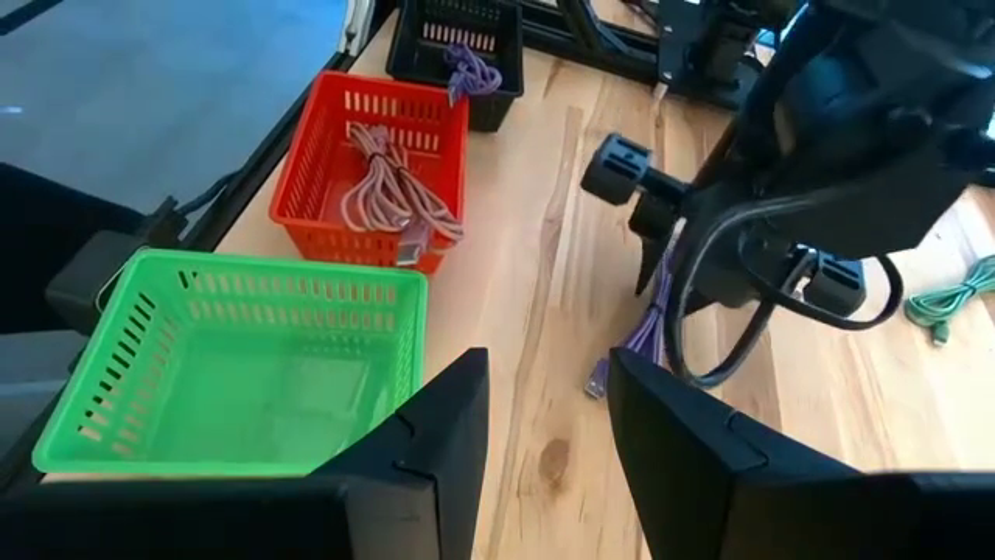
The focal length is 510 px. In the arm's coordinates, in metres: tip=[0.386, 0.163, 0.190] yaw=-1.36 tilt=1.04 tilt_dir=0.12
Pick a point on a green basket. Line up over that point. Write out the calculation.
Green basket: at (233, 366)
Where the gripper would land: (468, 552)
Offset right in the image: about -0.143 m
Offset up in the image: about 0.091 m
Image right, in the arm's axes = (cos(yaw), sin(yaw)) = (cos(-1.36), sin(-1.36)) = (0.209, -0.978)
Image up, in the arm's axes = (-sin(yaw), cos(yaw)) = (0.978, 0.209)
Move = offset right * image right + offset up * image up = -0.143 * (0.209, -0.978) + 0.091 * (0.978, 0.209) = (0.059, 0.159) m
Goal = tip + move = (0.386, 0.163) + (0.059, 0.159) = (0.445, 0.322) m
Distance to move = sqrt(0.059^2 + 0.159^2) = 0.170 m
Already lined up (within 0.02 m)? 0.170 >= 0.02, so no
